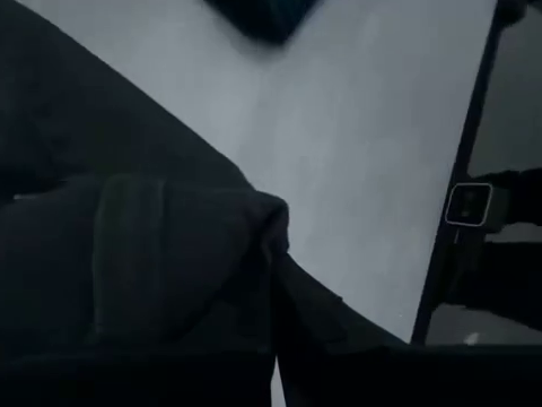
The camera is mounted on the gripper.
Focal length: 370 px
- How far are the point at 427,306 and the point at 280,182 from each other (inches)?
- ~8 in
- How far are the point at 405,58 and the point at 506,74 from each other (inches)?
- ~5 in
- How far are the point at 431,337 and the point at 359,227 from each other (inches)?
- ~6 in
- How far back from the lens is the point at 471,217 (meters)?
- ~0.42 m
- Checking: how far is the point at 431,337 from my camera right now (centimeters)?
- ~41 cm
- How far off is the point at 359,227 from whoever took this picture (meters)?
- ~0.38 m
